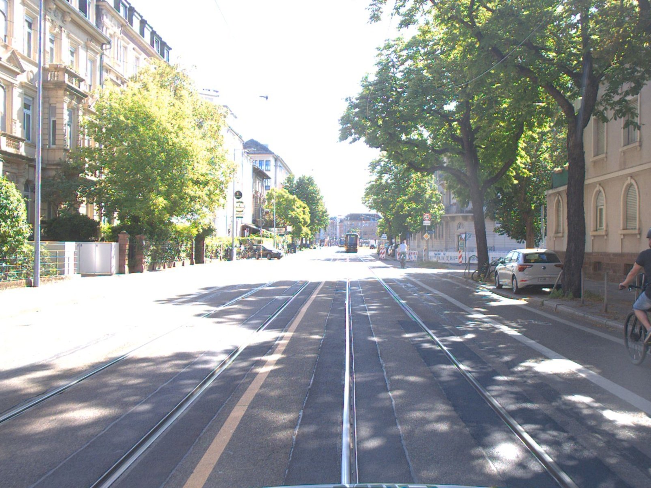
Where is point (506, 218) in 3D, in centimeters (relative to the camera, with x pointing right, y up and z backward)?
(1255, 166, -4508)

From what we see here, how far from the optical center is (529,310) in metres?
16.2

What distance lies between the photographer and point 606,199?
86.2 feet

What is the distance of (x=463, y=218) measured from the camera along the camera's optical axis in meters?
65.2

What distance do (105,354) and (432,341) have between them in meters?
4.95

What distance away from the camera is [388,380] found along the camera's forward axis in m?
7.43

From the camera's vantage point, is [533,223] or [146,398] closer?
[146,398]

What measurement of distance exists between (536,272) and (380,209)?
57.1m

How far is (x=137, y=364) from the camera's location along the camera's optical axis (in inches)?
332

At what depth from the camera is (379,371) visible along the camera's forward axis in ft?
26.3

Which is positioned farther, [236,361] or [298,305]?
[298,305]

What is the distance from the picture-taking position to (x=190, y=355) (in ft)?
29.6

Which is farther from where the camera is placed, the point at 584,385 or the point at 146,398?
the point at 584,385

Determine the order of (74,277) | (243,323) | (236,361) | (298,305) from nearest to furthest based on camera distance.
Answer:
(236,361) < (243,323) < (298,305) < (74,277)

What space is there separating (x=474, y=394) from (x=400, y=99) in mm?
23983

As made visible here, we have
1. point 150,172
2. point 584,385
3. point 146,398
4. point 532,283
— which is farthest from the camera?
point 150,172

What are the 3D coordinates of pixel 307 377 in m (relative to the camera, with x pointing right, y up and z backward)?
(-0.21, -1.46, -7.60)

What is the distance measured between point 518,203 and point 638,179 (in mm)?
20985

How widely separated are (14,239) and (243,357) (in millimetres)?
12851

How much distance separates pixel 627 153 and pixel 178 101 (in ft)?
68.9

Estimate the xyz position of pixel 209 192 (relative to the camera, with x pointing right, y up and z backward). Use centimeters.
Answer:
(-657, 281, -3758)

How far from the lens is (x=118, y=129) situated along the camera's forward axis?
104 feet

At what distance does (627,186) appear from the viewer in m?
24.3
